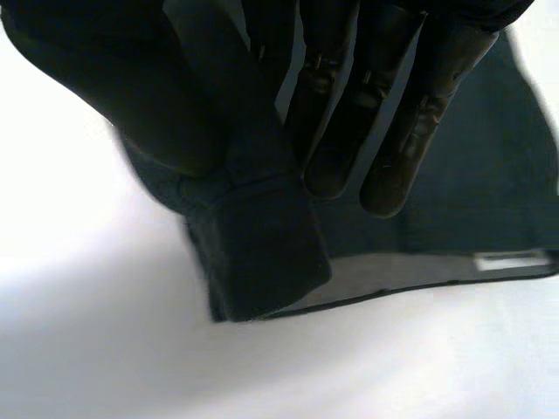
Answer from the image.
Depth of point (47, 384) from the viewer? 191 mm.
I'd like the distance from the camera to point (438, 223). 283 mm.
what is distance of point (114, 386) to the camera 197 mm.
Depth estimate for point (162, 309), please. 212 mm.
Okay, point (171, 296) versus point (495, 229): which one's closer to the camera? Point (171, 296).
